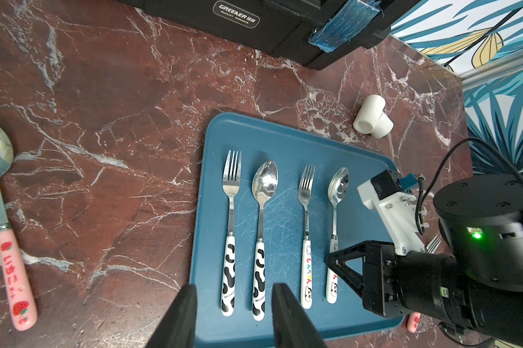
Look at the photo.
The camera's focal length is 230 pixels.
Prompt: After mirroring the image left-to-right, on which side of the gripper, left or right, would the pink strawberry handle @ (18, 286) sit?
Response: Right.

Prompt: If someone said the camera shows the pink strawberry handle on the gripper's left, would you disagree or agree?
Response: Agree.

